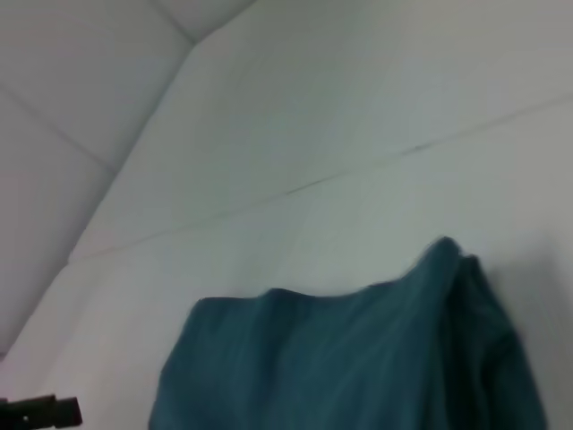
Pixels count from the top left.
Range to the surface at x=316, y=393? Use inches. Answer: approx. 14.5 inches
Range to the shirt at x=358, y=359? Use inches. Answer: approx. 14.1 inches
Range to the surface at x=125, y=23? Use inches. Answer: approx. 45.0 inches
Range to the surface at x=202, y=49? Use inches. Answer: approx. 46.5 inches
